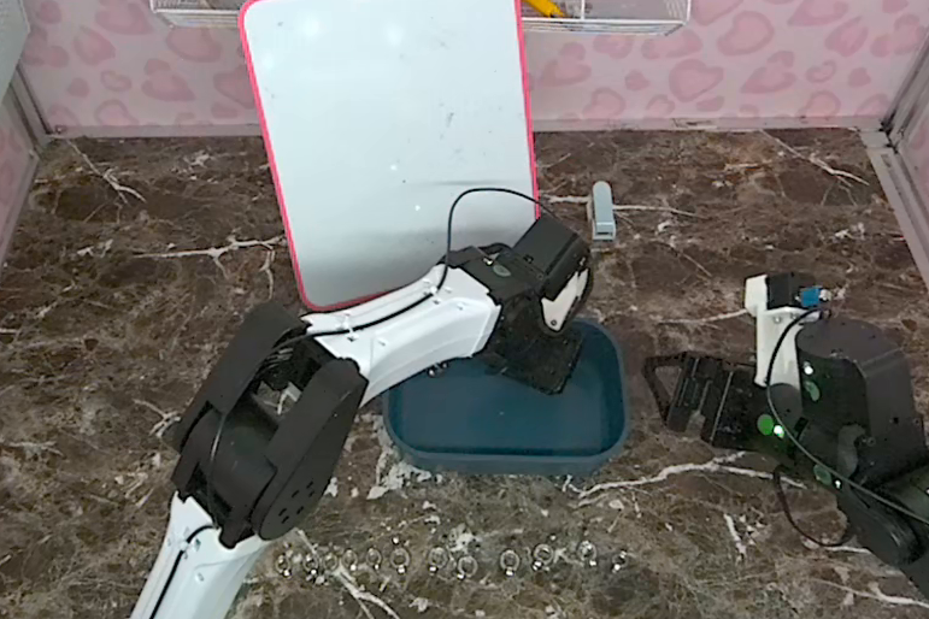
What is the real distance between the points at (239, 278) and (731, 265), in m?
0.595
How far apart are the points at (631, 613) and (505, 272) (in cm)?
35.5
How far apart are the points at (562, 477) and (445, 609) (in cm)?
17.6
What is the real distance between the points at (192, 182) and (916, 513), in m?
0.902
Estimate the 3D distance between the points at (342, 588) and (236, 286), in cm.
37.8
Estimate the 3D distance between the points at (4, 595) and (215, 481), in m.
0.426
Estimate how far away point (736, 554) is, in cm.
87.0
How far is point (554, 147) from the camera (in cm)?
122.1
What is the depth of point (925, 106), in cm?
121.5
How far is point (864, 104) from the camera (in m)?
1.250
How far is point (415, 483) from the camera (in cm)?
91.7
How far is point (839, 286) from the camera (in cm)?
106.7
